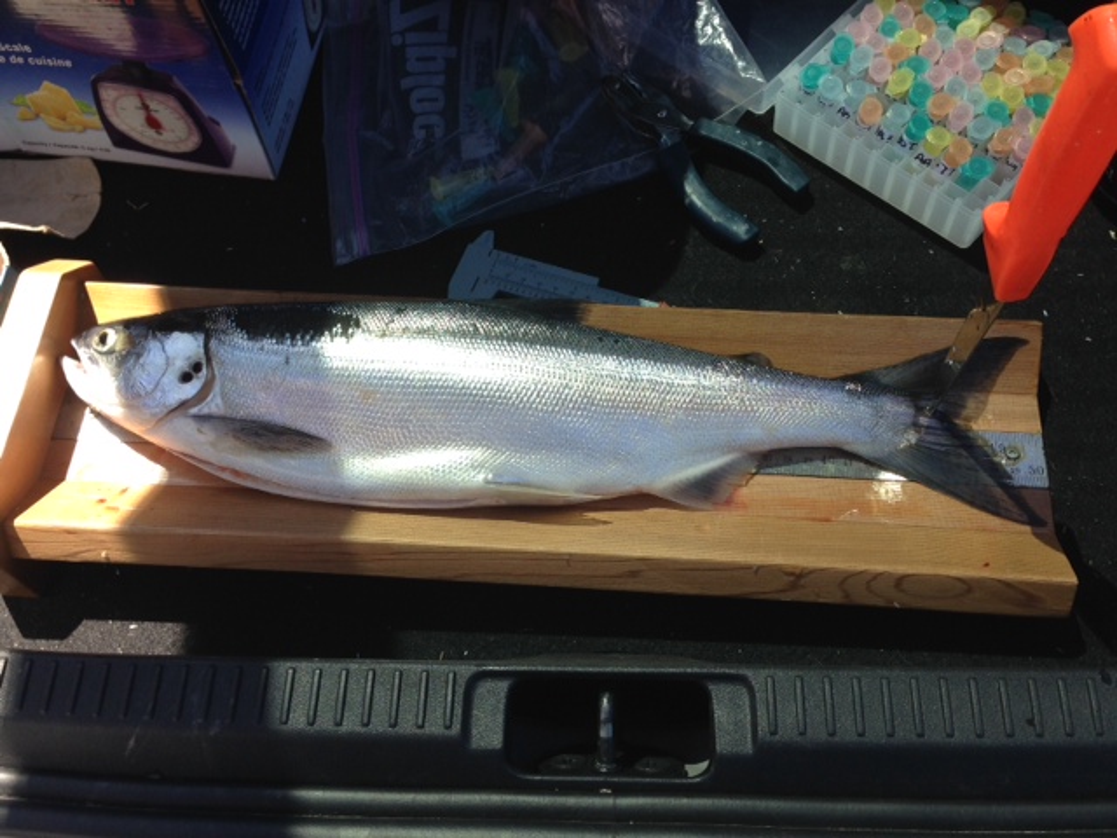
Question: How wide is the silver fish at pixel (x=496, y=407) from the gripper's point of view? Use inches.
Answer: Best guess: 3.9 in.

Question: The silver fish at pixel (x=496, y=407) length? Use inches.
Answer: 18.6 in.

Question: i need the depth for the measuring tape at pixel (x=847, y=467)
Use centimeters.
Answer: That's 78.3 cm.

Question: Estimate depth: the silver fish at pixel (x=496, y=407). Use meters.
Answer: Depth: 0.763 m.

